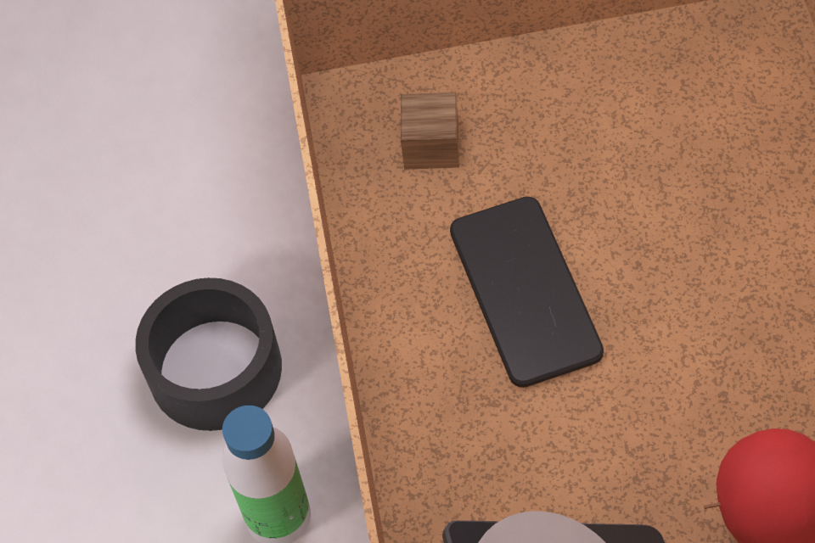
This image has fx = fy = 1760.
hey which is further back, the bottle or the block seen at (429,131)
The block
the block seen at (429,131) how wide
0.04 metres
Could you tell me the width of the phone seen at (525,292)?
0.07 metres
